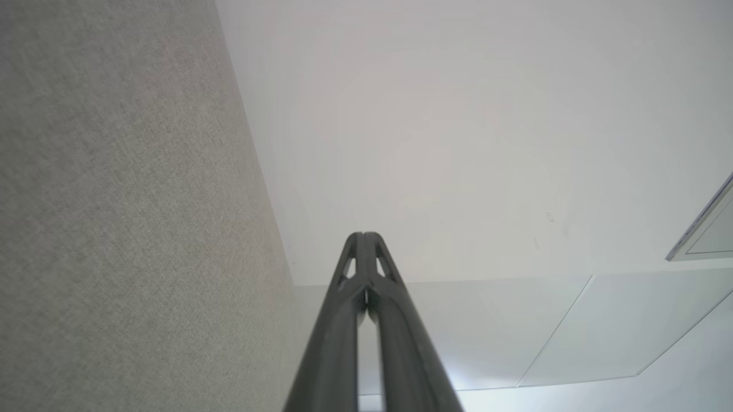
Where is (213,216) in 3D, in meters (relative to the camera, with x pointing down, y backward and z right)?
(0.021, -0.260, -0.144)

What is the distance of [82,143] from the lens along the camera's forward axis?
139 millimetres

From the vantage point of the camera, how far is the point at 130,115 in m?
0.17

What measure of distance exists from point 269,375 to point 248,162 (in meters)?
0.30

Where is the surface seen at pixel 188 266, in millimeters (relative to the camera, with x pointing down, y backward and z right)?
(59, -221, -144)

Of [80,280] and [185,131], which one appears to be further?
[185,131]

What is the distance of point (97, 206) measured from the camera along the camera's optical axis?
147 mm

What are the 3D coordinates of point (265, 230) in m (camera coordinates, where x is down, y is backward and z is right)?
(0.056, -0.423, -0.153)

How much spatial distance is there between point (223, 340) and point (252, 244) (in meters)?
0.12

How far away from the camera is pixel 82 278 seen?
13.6cm

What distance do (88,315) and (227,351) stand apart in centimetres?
16.4

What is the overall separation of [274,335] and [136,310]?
28.9 cm

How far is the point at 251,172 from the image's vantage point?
369 millimetres

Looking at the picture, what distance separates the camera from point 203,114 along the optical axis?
0.842 feet

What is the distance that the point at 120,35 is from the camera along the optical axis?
0.546 ft

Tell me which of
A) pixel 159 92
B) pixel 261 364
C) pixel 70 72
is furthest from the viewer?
pixel 261 364

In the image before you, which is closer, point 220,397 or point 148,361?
point 148,361

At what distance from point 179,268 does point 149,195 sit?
0.06m

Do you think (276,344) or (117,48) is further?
(276,344)

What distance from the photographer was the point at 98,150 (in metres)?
0.15

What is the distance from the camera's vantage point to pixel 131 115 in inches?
6.79

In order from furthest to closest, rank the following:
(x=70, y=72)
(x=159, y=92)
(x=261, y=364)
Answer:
(x=261, y=364) > (x=159, y=92) > (x=70, y=72)
